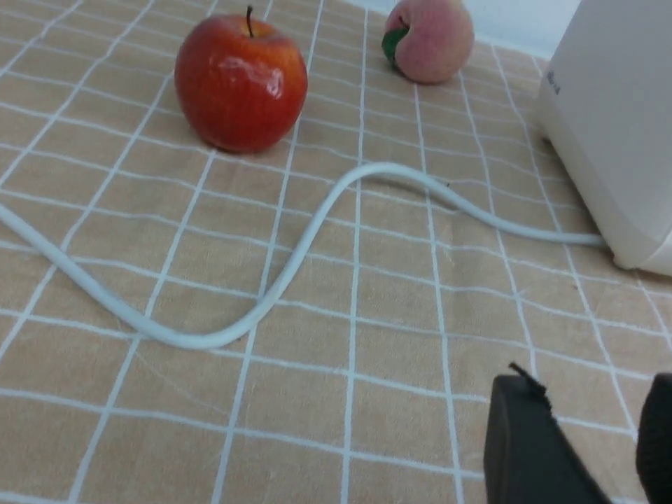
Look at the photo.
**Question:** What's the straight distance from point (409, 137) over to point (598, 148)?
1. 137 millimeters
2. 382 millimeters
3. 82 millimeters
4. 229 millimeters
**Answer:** 1.

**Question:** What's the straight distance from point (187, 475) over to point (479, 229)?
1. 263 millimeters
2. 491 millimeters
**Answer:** 1.

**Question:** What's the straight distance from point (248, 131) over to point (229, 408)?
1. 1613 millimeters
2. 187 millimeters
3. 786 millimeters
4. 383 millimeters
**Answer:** 2.

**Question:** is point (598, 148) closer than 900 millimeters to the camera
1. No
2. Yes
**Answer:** 2.

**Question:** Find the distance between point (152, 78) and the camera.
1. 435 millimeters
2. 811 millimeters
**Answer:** 1.

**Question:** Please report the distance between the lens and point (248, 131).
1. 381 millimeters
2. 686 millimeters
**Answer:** 1.

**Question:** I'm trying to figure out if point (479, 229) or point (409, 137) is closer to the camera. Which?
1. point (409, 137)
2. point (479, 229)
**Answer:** 2.

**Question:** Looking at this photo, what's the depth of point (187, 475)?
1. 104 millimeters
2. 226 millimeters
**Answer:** 2.

